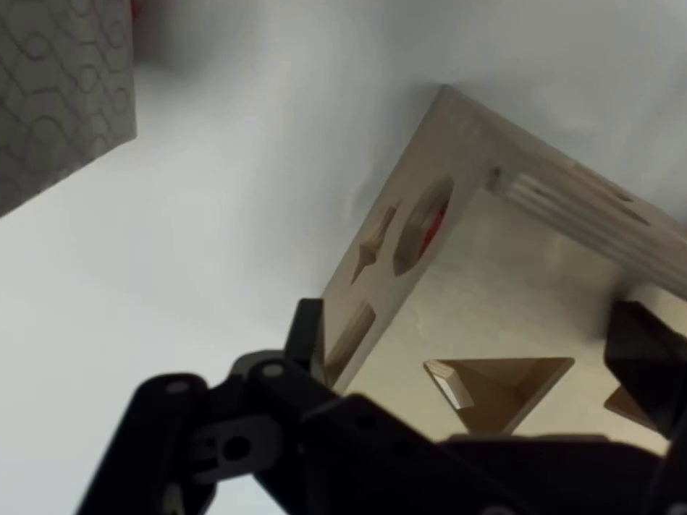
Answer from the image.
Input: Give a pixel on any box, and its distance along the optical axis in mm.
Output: [513, 286], 162 millimetres
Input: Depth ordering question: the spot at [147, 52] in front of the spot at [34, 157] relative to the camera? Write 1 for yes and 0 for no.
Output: 0
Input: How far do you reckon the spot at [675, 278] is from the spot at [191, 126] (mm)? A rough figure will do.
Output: Approx. 222 millimetres
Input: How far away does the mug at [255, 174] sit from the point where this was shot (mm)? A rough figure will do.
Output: Mug not visible
